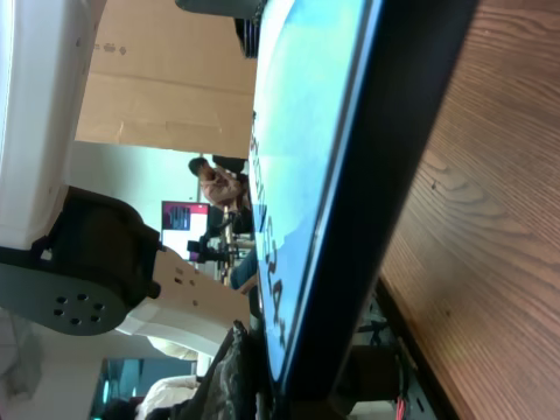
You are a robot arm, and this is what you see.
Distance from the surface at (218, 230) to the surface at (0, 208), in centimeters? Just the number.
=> 275.6
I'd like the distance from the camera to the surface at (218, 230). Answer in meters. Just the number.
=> 2.957
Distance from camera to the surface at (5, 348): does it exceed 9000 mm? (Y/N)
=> N.
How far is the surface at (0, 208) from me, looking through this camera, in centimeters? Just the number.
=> 22.4
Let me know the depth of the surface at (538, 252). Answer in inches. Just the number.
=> 12.2
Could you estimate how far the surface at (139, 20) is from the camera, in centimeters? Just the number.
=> 72.2
